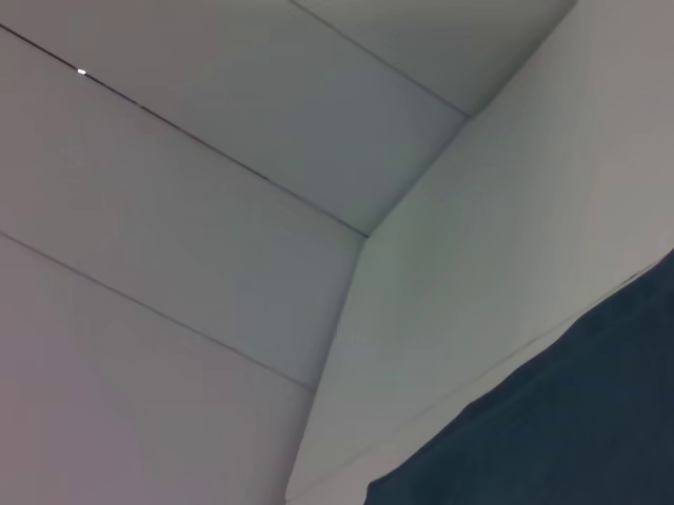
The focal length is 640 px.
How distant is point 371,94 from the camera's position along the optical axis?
3.695 ft

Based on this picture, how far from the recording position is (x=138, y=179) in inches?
47.61

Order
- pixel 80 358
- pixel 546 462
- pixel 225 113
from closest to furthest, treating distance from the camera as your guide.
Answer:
pixel 546 462
pixel 80 358
pixel 225 113

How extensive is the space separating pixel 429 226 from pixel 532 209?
0.331m

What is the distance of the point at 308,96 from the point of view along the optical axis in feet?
3.797

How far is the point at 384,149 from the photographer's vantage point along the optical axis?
121.3 centimetres

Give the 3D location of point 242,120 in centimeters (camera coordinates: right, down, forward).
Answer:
(-19.3, -25.8, 123.2)

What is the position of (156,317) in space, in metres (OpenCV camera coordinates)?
(-0.323, 0.109, 1.109)

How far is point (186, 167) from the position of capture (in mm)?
1270

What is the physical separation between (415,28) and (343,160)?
31.5 cm

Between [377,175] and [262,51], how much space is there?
0.325 m

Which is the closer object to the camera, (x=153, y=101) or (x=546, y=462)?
(x=546, y=462)

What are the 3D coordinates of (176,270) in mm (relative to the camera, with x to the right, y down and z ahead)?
(-304, 30, 1166)

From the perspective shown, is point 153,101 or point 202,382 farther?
point 153,101

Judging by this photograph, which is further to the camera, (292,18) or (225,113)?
(225,113)

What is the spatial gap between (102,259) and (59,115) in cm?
30.0

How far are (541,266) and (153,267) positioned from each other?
2.468ft

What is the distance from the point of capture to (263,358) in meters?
1.168

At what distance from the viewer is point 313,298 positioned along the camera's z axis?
1282 millimetres

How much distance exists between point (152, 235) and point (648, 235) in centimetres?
89.9

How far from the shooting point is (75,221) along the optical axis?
1.115 m

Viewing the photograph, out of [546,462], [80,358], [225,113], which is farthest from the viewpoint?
[225,113]

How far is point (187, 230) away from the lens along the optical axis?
3.979 ft
